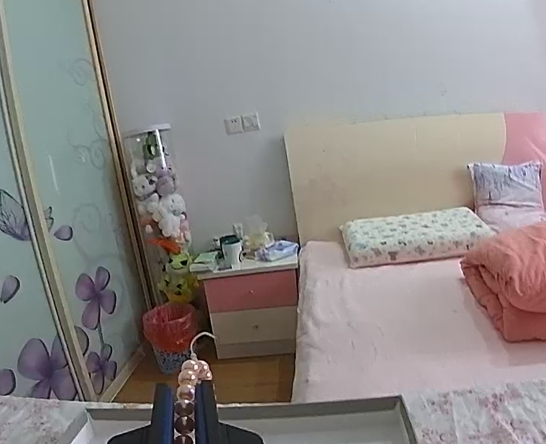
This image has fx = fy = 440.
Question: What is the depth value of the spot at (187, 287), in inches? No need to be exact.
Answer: 86

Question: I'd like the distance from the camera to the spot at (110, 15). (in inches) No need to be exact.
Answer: 87

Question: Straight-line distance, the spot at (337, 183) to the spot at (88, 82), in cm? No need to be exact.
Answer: 137

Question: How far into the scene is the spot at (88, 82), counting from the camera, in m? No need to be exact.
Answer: 2.10

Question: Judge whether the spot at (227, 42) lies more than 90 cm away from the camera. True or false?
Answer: true

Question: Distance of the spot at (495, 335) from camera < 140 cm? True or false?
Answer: true

